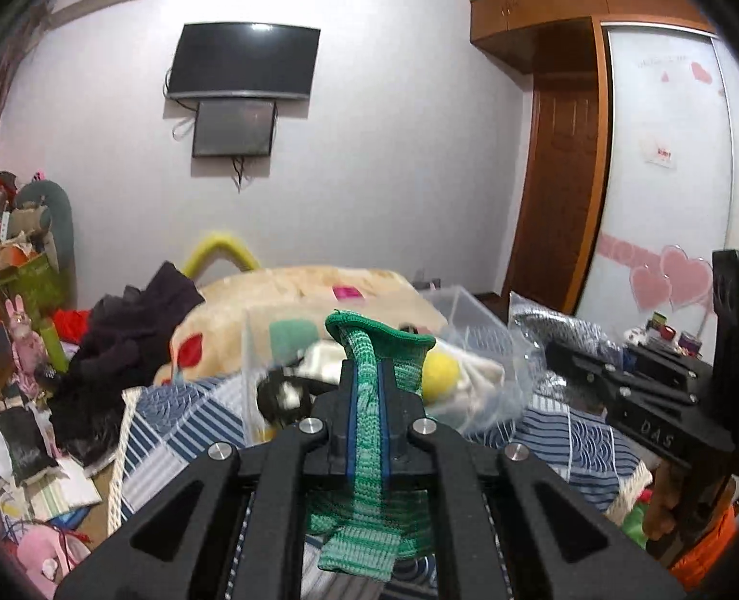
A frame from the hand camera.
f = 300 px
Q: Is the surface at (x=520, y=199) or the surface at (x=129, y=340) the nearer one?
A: Out of the surface at (x=520, y=199) and the surface at (x=129, y=340), closest to the camera is the surface at (x=129, y=340).
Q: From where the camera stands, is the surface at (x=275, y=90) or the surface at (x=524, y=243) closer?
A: Comparing the surface at (x=275, y=90) with the surface at (x=524, y=243), the nearer to the camera is the surface at (x=275, y=90).
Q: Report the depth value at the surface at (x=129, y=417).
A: The camera depth at the surface at (x=129, y=417) is 209 mm.
